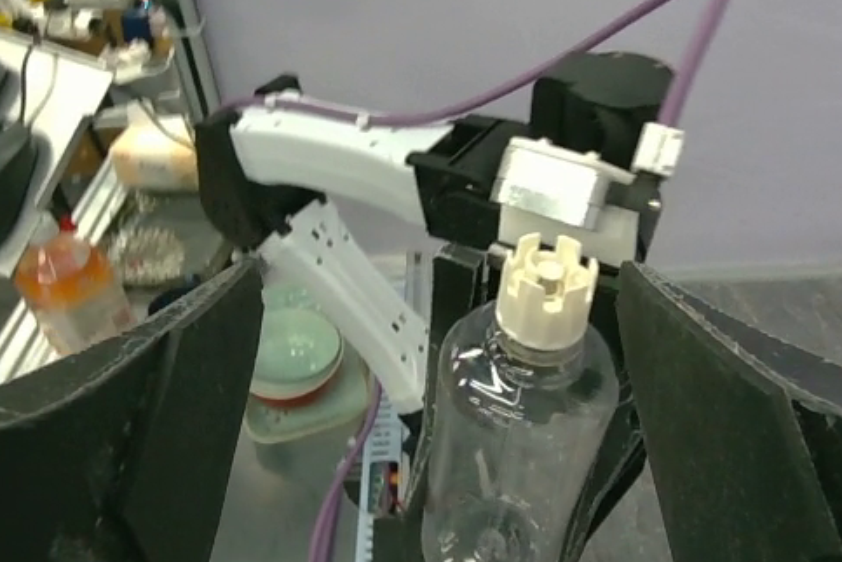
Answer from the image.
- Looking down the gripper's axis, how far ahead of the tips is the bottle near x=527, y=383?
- 1.7 centimetres
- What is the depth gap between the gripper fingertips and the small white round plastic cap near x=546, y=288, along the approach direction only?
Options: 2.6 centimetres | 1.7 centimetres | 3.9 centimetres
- 3.9 centimetres
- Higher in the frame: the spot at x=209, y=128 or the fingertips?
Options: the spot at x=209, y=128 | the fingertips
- the spot at x=209, y=128
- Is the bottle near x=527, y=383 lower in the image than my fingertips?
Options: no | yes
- yes
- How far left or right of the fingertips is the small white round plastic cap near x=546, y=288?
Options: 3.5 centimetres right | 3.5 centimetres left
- 3.5 centimetres right
